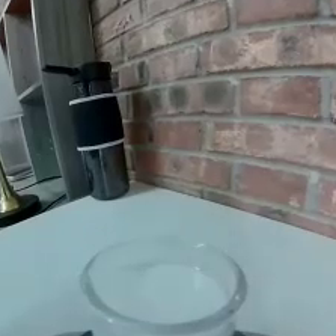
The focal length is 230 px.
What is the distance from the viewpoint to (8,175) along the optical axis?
0.843 m

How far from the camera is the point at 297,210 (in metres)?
0.284

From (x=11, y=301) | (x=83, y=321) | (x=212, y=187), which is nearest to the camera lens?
(x=83, y=321)

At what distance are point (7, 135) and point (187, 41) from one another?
43.68 inches

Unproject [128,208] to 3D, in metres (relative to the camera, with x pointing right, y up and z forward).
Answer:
(-0.068, -0.069, 0.388)

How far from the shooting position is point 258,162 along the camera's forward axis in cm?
31.5

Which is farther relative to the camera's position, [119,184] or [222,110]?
[119,184]

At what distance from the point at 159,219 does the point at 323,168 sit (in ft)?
0.777

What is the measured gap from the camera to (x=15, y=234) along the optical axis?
32.5cm

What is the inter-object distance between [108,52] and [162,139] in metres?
0.249

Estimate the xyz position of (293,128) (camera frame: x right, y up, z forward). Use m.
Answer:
(0.155, 0.054, 0.273)

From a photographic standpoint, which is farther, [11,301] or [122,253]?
[11,301]

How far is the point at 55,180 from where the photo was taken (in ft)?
2.235

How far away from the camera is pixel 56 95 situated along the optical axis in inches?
18.66

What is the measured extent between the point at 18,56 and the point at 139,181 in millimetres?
537

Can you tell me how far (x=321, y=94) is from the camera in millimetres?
240

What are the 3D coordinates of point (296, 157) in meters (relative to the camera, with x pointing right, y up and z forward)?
(0.163, 0.019, 0.276)

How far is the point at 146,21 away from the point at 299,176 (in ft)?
1.196

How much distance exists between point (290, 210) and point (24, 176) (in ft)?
2.886

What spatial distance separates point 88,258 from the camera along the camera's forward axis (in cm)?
25.6

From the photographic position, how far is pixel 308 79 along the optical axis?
24.7cm

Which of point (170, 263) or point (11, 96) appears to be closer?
point (170, 263)

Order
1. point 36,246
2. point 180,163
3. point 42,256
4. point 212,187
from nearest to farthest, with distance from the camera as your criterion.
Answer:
point 42,256
point 36,246
point 212,187
point 180,163
